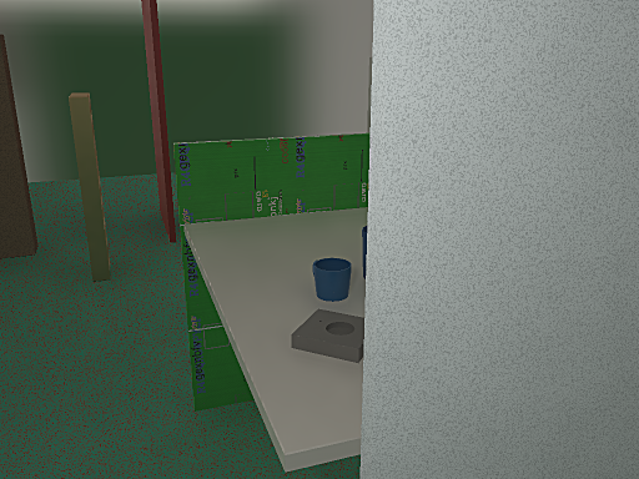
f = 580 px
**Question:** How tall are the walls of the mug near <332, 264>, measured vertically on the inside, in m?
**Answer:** roughly 0.062m

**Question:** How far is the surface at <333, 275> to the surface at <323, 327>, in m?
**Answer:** roughly 0.163m

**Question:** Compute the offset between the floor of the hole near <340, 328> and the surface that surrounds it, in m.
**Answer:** roughly 0.010m

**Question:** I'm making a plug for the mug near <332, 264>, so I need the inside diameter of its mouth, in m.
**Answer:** roughly 0.071m

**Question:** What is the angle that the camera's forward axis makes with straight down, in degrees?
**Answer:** roughly 71 degrees

